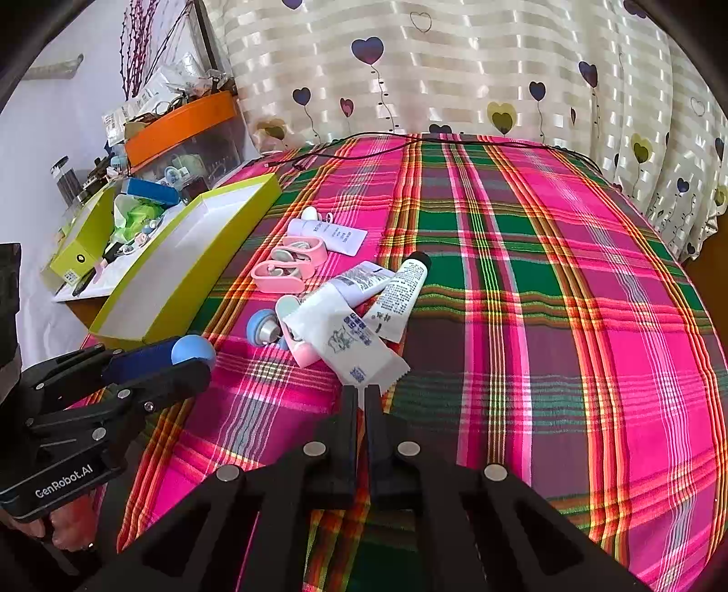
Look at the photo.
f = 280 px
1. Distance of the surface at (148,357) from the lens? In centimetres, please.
It's 12.7 cm away.
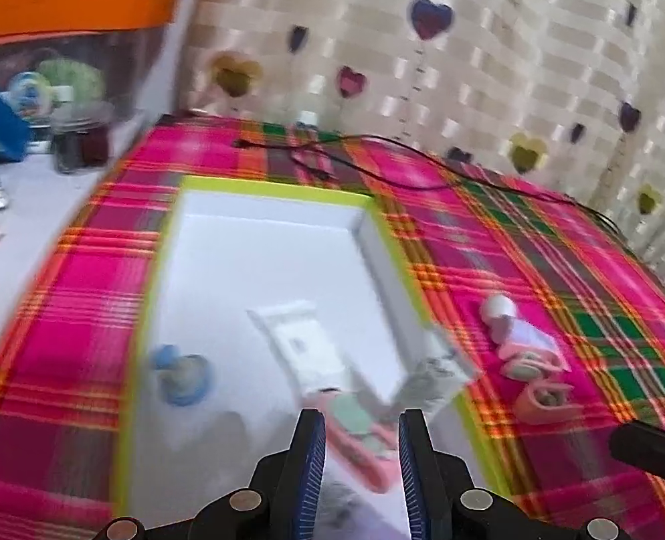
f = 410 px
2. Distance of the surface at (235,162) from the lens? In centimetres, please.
It's 42.4 cm away.
